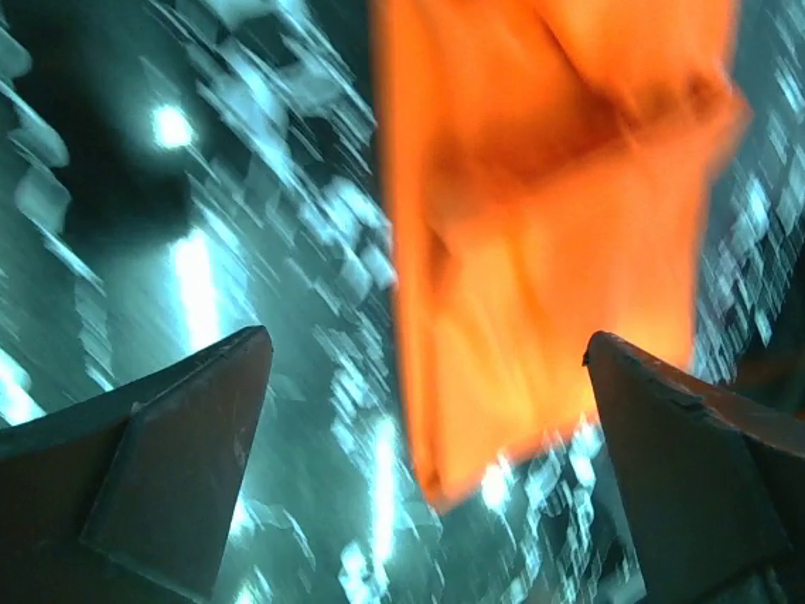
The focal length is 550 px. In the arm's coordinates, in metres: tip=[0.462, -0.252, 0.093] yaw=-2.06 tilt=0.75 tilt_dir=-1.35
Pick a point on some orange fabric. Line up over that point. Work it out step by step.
Orange fabric: at (563, 115)
Going straight down, the gripper lands at: (318, 255)
Offset right in the picture: about 0.113 m
Offset up in the picture: about 0.045 m
Picture right, in the arm's axes = (cos(yaw), sin(yaw)) = (cos(-2.06), sin(-2.06)) = (-0.470, -0.883)
Picture up, in the arm's axes = (-sin(yaw), cos(yaw)) = (0.883, -0.470)
Move = offset right * picture right + offset up * picture up = 0.113 * (-0.470, -0.883) + 0.045 * (0.883, -0.470) = (-0.013, -0.121) m
Goal = tip + move = (0.462, -0.252) + (-0.013, -0.121) = (0.449, -0.373) m
Distance to move = sqrt((-0.013)^2 + (-0.121)^2) = 0.122 m
Already lined up (within 0.02 m)? 0.122 >= 0.02, so no
